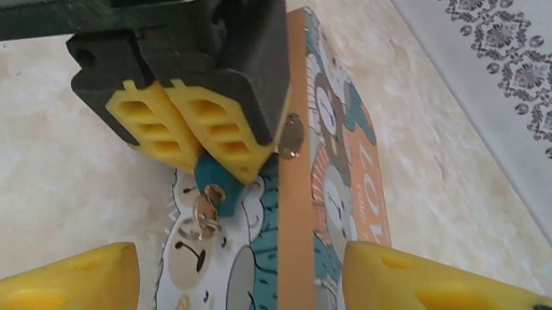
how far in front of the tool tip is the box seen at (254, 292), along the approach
1.2 inches from the fingertips.
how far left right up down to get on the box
Adjust 0.2 inches right and 1.7 inches down.
